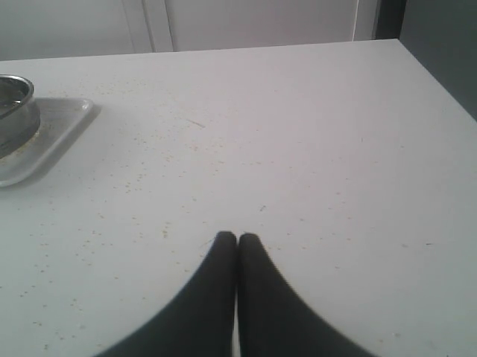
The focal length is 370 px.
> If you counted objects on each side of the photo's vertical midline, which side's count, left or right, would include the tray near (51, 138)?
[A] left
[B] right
A
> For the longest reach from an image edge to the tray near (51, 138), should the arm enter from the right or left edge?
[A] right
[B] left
A
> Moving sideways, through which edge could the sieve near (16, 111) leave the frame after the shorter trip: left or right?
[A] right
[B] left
B
